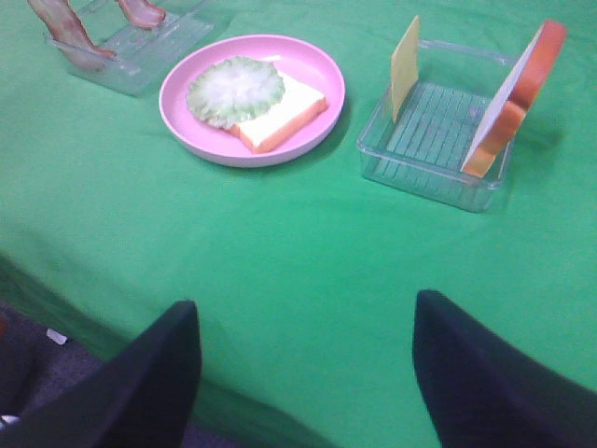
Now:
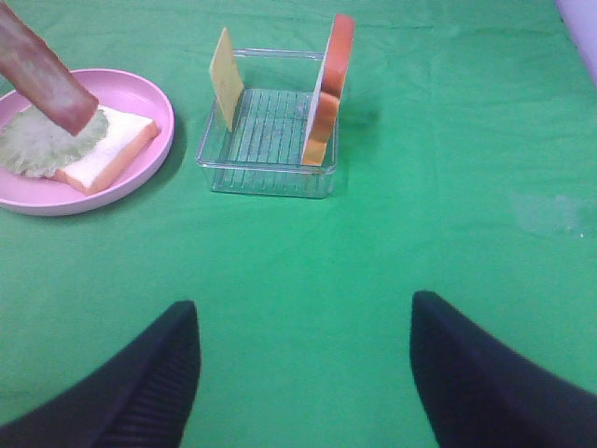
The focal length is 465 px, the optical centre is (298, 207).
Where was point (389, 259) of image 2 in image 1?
[535, 296]
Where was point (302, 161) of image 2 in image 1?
[463, 169]
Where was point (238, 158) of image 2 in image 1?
[396, 150]
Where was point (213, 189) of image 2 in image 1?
[364, 175]
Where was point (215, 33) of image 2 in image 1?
[402, 19]
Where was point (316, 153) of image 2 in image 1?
[481, 164]
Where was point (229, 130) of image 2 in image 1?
[393, 120]
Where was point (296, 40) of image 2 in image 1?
[485, 39]
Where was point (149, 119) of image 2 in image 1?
[321, 94]
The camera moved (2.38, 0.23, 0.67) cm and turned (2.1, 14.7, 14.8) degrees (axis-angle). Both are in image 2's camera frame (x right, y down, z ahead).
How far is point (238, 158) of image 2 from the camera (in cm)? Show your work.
In image 1: (396, 150)
Lens distortion: small
Corrected for the turn = (396, 150) rotated by (-2.1, -14.7, -14.8) degrees = (261, 161)
Shift in x = 261 - 238 = 23 px
Pixels from centre = 261 - 298 = -37 px
Depth = (focal length · move right - pixels from centre · move ahead) / shift = (465 · 2.38 - (-37) · 0.67) / 23 = (1106.7 - (-24.79)) / 23 = 1131.49 / 23 = 49.2 cm
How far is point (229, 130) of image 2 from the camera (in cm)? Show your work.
In image 1: (393, 120)
Lens distortion: small
Corrected for the turn = (393, 120) rotated by (-2.1, -14.7, -14.8) degrees = (251, 133)
Shift in x = 251 - 229 = 22 px
Pixels from centre = 251 - 298 = -47 px
Depth = (focal length · move right - pixels from centre · move ahead) / shift = (465 · 2.38 - (-47) · 0.67) / 22 = (1106.7 - (-31.49)) / 22 = 1138.19 / 22 = 51.7 cm
